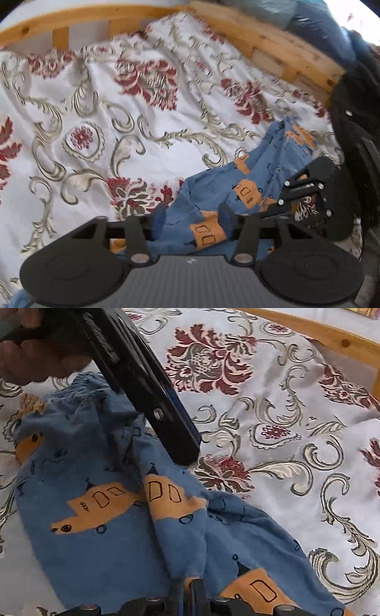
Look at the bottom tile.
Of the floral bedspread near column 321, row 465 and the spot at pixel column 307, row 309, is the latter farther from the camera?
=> yep
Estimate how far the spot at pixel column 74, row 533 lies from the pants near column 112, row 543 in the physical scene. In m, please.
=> 0.029 metres
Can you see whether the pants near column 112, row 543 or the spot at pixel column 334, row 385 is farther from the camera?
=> the spot at pixel column 334, row 385
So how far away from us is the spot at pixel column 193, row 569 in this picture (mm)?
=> 156 millimetres
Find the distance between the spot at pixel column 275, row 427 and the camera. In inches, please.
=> 14.5 inches
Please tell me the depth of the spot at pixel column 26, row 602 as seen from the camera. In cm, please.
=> 13.7 centimetres
